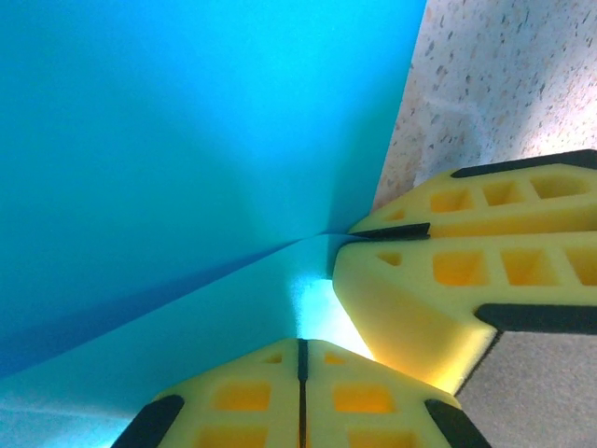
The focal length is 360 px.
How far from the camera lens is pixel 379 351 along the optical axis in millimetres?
84

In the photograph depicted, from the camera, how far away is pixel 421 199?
0.10m

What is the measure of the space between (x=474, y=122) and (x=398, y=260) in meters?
0.06

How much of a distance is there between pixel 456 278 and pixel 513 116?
0.08m

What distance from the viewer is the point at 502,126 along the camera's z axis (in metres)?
0.13

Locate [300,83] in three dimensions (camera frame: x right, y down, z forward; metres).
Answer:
(0.000, -0.025, 0.065)

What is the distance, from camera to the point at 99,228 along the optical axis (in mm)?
53

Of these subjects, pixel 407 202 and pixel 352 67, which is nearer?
pixel 352 67

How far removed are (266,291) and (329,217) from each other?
0.074 feet

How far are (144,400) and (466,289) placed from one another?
0.06 metres

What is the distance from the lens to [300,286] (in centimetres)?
8.7

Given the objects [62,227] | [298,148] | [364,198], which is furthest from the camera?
[364,198]

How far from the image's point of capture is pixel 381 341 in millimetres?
83

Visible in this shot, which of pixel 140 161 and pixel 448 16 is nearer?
pixel 140 161

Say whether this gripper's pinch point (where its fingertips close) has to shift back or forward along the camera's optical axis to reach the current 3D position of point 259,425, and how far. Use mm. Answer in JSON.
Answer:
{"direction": "back", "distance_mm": 36}

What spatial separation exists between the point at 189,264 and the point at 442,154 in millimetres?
83

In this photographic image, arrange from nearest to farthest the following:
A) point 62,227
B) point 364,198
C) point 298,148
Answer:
1. point 62,227
2. point 298,148
3. point 364,198

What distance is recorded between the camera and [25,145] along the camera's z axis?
43mm

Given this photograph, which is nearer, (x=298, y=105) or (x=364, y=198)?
(x=298, y=105)

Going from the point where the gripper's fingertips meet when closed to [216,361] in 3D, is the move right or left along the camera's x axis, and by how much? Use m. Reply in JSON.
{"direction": "left", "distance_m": 0.018}

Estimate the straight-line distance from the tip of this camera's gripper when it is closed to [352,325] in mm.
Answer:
22

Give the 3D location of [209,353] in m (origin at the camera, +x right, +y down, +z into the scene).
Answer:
(-0.018, 0.026, 0.073)

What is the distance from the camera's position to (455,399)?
2.72 inches

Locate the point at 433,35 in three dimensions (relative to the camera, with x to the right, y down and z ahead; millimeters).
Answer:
(31, -43, 83)

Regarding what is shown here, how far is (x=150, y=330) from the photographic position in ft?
0.21

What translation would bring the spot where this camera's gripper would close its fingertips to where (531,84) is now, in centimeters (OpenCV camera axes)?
(8.1, -8.4, 3.5)

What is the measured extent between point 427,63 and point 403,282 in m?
0.05
